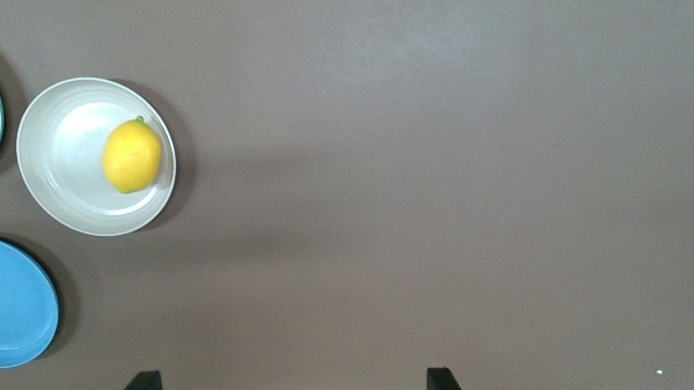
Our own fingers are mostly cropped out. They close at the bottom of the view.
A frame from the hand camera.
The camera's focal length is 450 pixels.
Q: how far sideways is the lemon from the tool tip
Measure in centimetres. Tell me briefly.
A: Best guess: 20.9 centimetres left.
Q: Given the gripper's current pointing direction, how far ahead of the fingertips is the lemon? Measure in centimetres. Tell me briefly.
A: 36.3 centimetres or so.
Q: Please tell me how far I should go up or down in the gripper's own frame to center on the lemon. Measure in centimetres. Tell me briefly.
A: Offset is 8.1 centimetres up.
